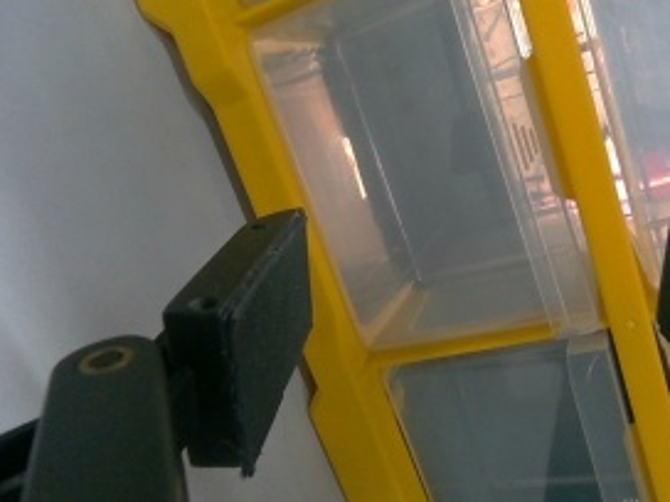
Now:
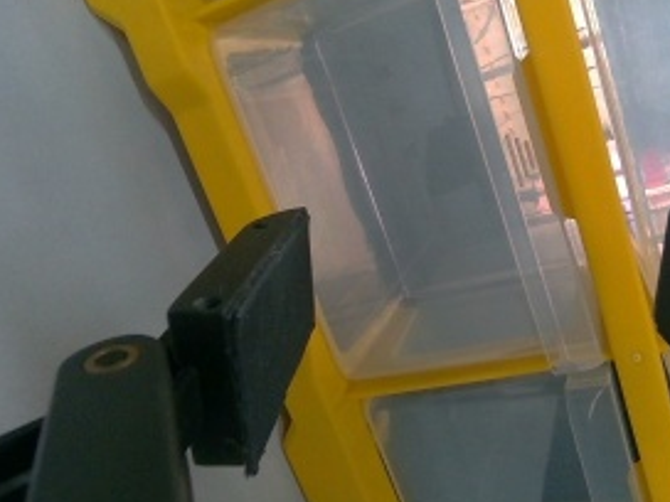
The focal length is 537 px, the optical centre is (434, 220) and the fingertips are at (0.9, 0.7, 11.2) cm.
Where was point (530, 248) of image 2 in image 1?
[538, 235]
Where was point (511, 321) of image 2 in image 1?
[516, 297]
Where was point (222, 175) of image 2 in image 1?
[258, 165]
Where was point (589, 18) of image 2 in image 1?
[588, 23]
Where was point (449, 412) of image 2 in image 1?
[461, 380]
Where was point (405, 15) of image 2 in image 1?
[418, 19]
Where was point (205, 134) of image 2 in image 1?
[242, 127]
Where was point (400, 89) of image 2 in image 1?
[412, 87]
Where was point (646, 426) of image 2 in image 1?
[640, 392]
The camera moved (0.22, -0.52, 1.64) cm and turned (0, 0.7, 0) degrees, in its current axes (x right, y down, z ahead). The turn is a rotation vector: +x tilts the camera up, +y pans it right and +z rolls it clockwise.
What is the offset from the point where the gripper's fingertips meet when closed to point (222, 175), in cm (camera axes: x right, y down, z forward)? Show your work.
In image 1: (258, 165)
Lens distortion: small
With the camera's turn undone = (258, 165) rotated by (0, -0.7, 0) degrees = (251, 165)
Parallax in x = 251 − 222 = 29 px
Pixels from centre = 251 − 434 = -183 px
Depth = (focal length × move right − pixels from centre × move ahead) ÷ parallax = (537 × 0.22 − (-183) × 1.64) ÷ 29 = (118.14 − (-300.12)) ÷ 29 = 418.26 ÷ 29 = 14.4 cm
Right of the camera = (x − centre x) × depth ÷ focal length = (222 − 434) × 14.4 ÷ 537 = -5.7 cm
Down from the camera = (y − centre y) × depth ÷ focal length = (175 − 220) × 14.4 ÷ 537 = -1.2 cm
Offset = (right, down, depth) − fingertips = (-5.7, -1.2, 14.4) − (0.9, 0.7, 11.2) = (-6.6, -1.9, 3.2) cm
Between the fingers? no
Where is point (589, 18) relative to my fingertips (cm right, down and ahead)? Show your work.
In image 1: (588, 23)
Lens distortion: small
With the camera's turn undone = (588, 23) rotated by (0, -0.7, 0) degrees = (581, 24)
Parallax in x = 581 − 589 = -8 px, too small to triangulate
Estimated depth ≈ 12.8 cm
Right of the camera = (x − centre x) × depth ÷ focal length = (589 − 434) × 12.8 ÷ 537 = 3.7 cm
Down from the camera = (y − centre y) × depth ÷ focal length = (18 − 220) × 12.8 ÷ 537 = -4.8 cm
Offset = (right, down, depth) − fingertips = (3.7, -4.8, 12.8) − (0.9, 0.7, 11.2) = (2.8, -5.5, 1.6) cm
Between the fingers? no
